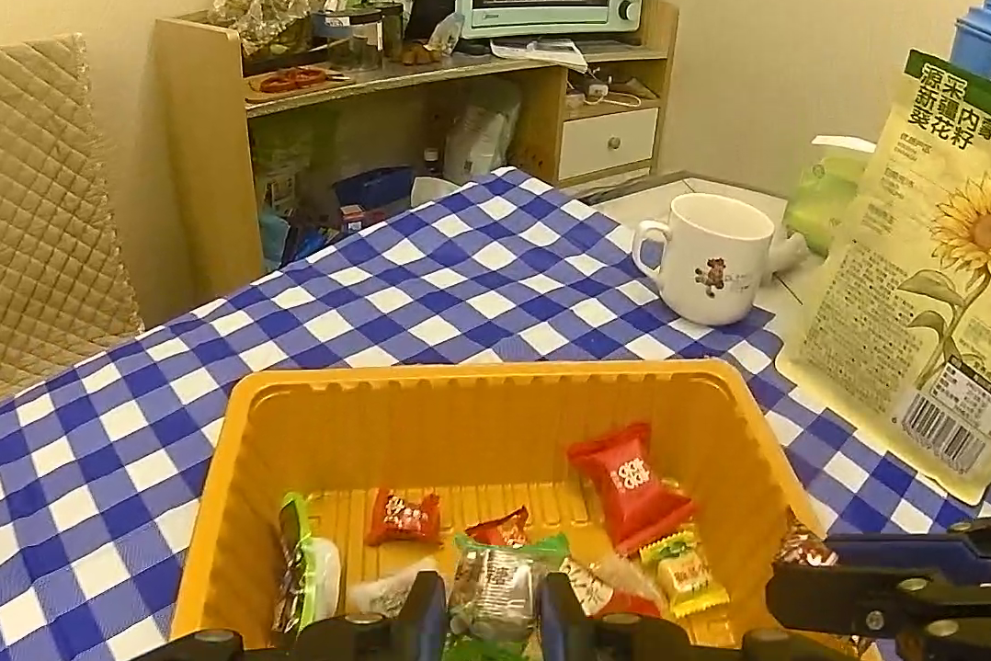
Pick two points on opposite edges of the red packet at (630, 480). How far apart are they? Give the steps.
Real size: about 6.3 cm
Endpoints: (607, 435), (660, 537)
Size in the image = sqrt((660 - 607)^2 + (537 - 435)^2) = 115 px
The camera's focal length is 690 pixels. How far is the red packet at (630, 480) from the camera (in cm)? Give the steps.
Depth = focal length * real size / size in the image = 690 * 6.3 / 115 = 37.8 cm
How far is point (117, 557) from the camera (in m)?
0.326
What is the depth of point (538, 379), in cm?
35.9
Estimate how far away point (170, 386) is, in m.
0.434
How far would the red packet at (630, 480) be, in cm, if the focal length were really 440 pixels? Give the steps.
Depth = focal length * real size / size in the image = 440 * 6.3 / 115 = 24.1 cm
